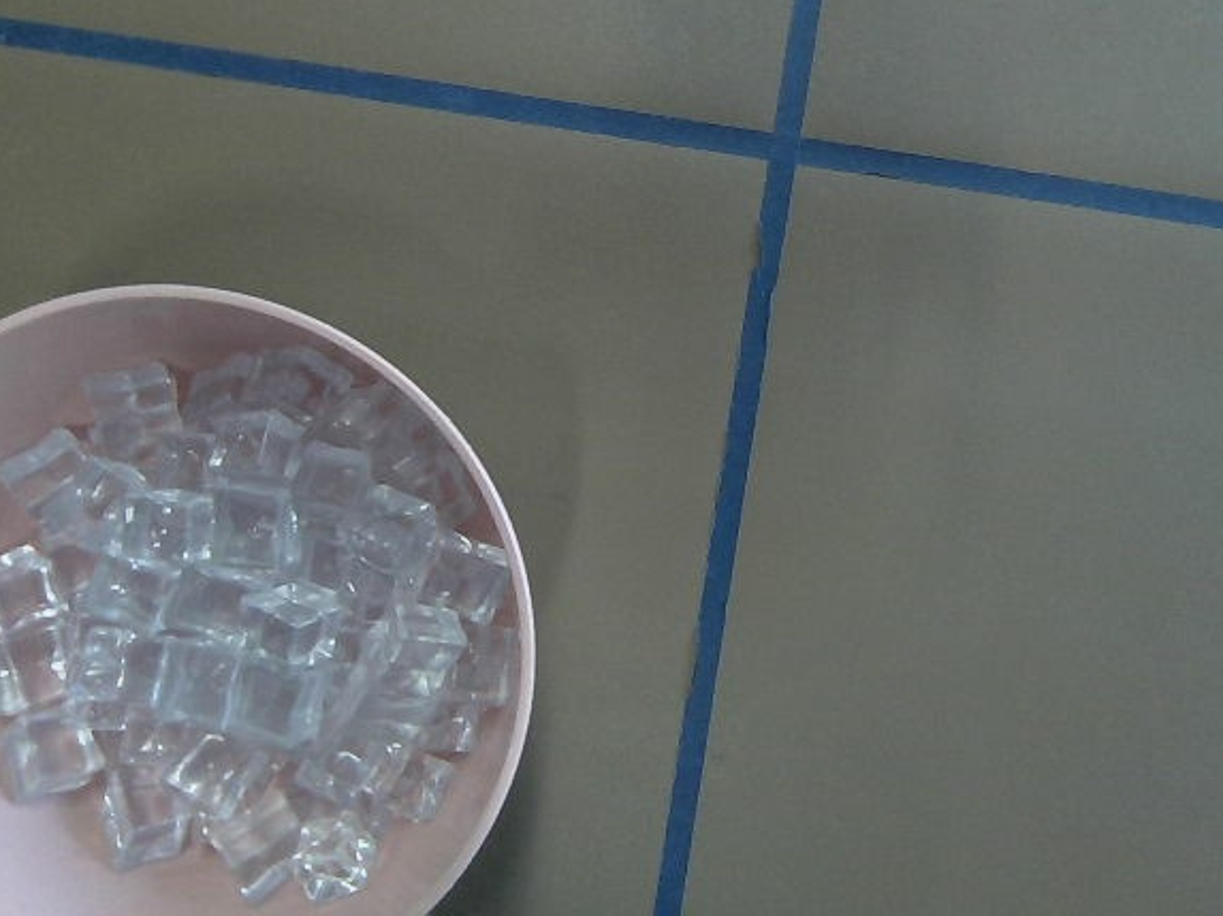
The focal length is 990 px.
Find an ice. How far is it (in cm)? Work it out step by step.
Location: (146, 818)
Endpoints: (147, 767), (147, 861)
Size in the image = 861 − 767 = 94 px
Physical size ≈ 3.0 cm
Distance from the camera = focal length × physical size ÷ size in the image = 990 × 3.0 ÷ 94 = 31.6 cm
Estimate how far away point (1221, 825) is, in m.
0.37
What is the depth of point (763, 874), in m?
0.37
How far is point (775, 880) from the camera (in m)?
0.37
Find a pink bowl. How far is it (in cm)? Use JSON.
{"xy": [50, 863], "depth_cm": 31.0}
